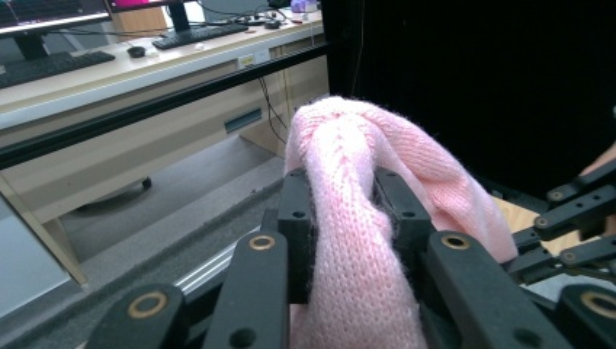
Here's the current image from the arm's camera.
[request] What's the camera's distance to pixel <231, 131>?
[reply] Around 59 in
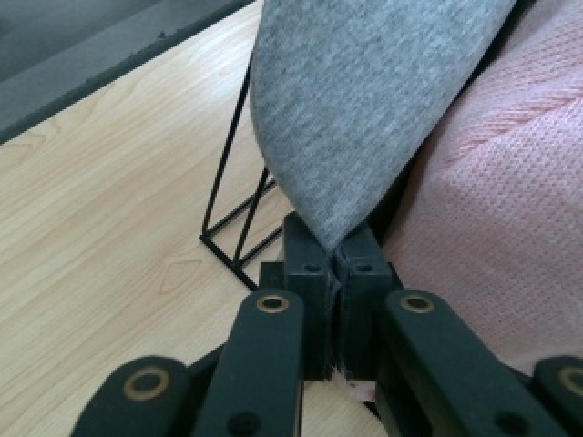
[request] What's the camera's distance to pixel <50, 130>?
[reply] Around 12 in
